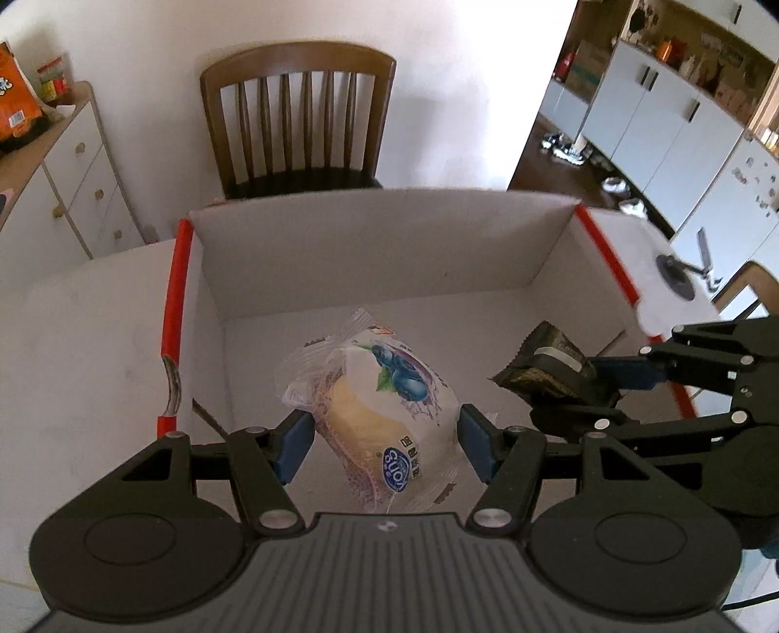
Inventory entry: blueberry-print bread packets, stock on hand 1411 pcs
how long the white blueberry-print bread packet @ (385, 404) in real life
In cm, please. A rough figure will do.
8

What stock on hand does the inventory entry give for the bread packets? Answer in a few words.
1411 pcs

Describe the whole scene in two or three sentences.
An open white box with strips along its side edges sits on a table, with a wrapped food item between the fingers of the gripper in the foreground. A second black gripper on the right holds a small dark packet over the box. Behind the table are a wooden chair against a pale wall, a set of drawers on the left and white cabinets with shoes near them on the right.

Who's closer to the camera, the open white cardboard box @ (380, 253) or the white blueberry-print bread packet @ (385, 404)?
white blueberry-print bread packet

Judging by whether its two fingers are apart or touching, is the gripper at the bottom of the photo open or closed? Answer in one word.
Open

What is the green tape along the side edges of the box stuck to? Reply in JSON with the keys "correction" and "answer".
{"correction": "The strips on the side edges are red, not green.", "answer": "They run along the side edges of the open white box."}

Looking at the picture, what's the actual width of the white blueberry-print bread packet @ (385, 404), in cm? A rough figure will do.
5

